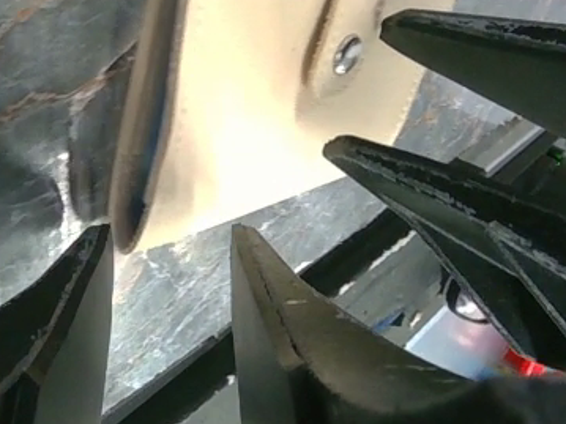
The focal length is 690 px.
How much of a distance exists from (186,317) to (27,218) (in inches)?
3.36

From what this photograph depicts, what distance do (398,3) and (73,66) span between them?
0.10 m

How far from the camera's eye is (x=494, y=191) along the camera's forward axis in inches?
5.75

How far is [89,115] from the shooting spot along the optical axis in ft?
0.44

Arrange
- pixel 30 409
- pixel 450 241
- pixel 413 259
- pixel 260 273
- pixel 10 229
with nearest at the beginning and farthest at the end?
1. pixel 30 409
2. pixel 260 273
3. pixel 10 229
4. pixel 450 241
5. pixel 413 259

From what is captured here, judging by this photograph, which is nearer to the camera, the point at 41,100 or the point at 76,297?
the point at 76,297

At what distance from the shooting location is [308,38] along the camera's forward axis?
6.26 inches

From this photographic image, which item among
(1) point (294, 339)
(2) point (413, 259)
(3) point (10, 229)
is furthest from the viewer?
(2) point (413, 259)

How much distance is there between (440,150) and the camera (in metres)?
0.33

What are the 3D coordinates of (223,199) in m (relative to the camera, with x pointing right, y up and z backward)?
(-0.015, 0.003, -0.171)

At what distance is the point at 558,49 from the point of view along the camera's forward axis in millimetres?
146

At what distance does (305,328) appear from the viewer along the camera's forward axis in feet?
0.30

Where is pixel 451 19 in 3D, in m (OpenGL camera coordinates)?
(0.037, 0.043, -0.156)

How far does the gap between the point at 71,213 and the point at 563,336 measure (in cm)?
12.1

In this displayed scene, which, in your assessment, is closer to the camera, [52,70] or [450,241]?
[52,70]

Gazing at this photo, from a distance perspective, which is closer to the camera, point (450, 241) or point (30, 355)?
point (30, 355)

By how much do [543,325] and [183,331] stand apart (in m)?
0.10

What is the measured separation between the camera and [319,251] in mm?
269

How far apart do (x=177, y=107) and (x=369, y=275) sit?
21.1 cm

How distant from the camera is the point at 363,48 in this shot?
0.584 feet

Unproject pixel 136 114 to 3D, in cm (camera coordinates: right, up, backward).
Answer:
(-3.1, 2.1, -14.2)

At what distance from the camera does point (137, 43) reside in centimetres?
13.5
